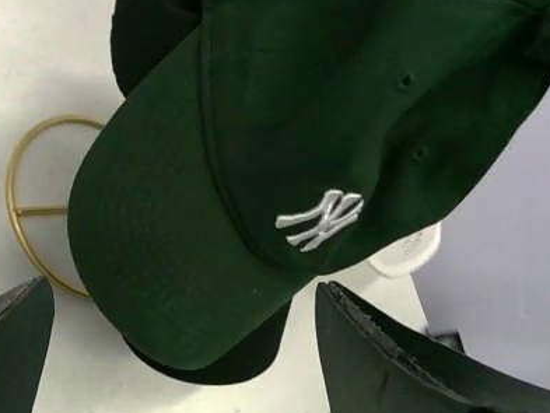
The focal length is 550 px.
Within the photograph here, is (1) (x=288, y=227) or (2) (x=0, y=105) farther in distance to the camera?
(2) (x=0, y=105)

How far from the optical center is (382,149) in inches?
9.38

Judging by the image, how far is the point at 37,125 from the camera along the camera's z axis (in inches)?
14.96

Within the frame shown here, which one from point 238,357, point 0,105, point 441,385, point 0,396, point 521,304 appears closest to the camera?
point 441,385

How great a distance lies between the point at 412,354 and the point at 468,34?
0.513 feet

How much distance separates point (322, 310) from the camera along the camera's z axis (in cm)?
14.6

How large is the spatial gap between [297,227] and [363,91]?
61mm

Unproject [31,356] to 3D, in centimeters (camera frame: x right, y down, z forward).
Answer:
(-5.8, 3.6, 12.4)

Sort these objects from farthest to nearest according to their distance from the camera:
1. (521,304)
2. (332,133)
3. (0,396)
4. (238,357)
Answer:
(521,304) > (238,357) > (332,133) > (0,396)

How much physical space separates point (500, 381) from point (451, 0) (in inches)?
6.45

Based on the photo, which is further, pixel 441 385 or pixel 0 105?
pixel 0 105

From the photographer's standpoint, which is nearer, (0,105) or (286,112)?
(286,112)

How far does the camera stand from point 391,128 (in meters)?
0.232

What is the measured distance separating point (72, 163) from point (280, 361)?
0.265 meters

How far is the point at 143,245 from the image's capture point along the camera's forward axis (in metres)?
0.233

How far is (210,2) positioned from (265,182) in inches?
3.17

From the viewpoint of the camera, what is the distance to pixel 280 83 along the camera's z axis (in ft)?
0.754

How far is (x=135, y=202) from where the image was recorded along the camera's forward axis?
23.1 cm

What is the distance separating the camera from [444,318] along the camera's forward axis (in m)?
0.859

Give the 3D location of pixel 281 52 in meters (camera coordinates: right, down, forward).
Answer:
(0.002, -0.063, 0.231)

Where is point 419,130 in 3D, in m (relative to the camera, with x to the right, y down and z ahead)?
(0.061, -0.032, 0.245)

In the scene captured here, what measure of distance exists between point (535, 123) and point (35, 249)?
2.146 feet

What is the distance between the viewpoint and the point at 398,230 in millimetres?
269
